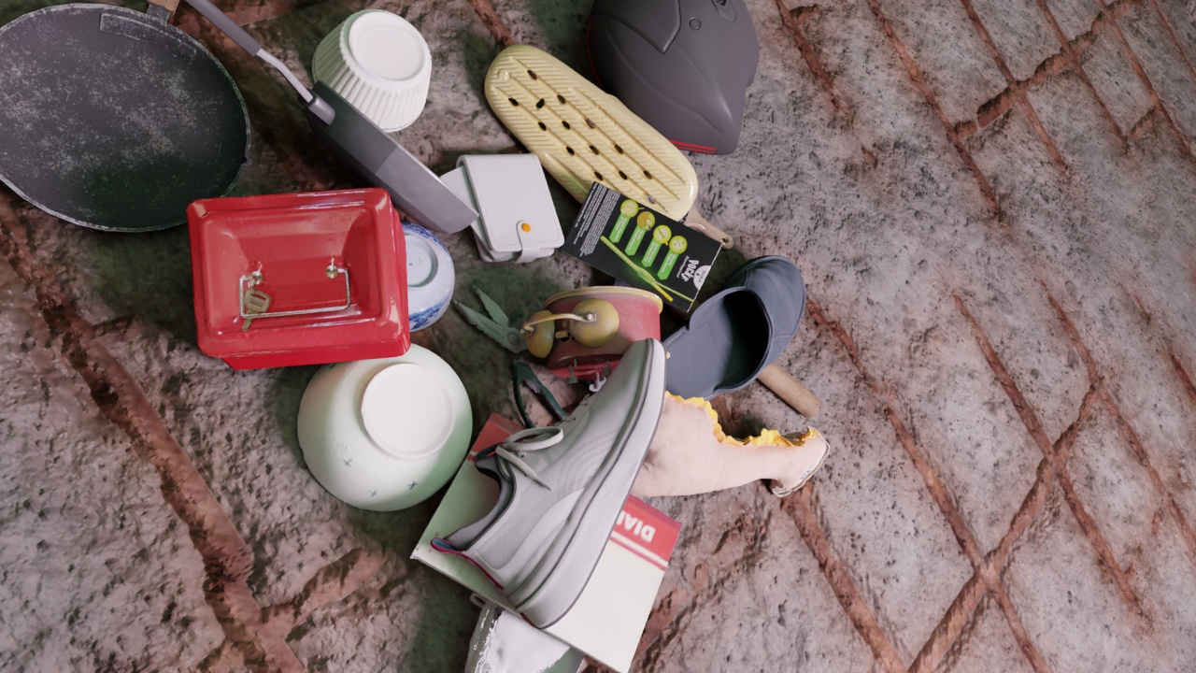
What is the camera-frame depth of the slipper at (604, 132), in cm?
93.6
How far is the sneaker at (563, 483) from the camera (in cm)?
72.7
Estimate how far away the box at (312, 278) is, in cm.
70.0
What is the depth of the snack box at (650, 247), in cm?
89.7
